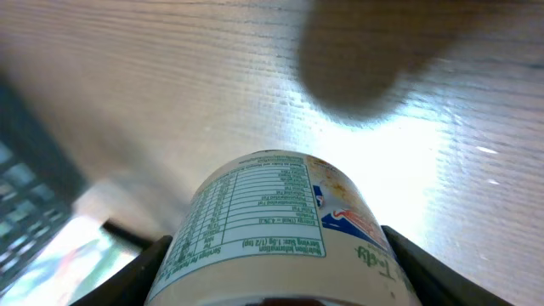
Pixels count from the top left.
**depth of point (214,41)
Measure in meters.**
0.125 meters.

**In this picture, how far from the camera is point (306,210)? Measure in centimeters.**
7.1 centimeters.

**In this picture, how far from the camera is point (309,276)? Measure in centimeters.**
5.6 centimeters.

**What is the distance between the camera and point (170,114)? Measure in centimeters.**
18.0 centimeters.

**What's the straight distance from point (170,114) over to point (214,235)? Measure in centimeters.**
13.1 centimeters.

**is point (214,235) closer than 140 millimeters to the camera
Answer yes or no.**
Yes.

